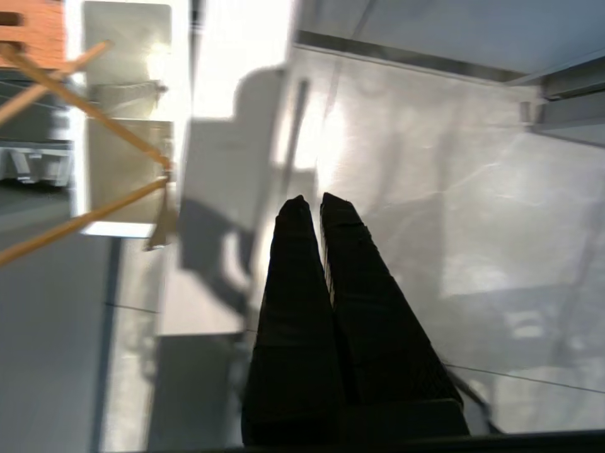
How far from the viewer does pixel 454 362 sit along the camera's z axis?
943 mm

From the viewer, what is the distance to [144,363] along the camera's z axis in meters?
0.879

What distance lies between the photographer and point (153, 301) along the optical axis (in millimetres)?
852

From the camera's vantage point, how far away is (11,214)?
0.487m
